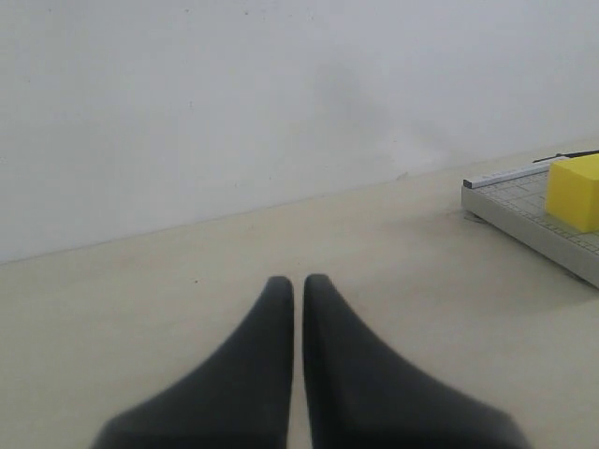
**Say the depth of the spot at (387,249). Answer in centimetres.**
55.9 cm from the camera.

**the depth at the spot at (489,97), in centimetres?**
74.0 cm.

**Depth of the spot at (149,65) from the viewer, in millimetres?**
Looks like 590 mm.

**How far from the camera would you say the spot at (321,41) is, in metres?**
About 0.634 m from the camera.

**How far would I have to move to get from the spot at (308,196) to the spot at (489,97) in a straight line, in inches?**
Best guess: 13.2 in.

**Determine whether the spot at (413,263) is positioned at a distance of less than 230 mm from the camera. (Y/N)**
N

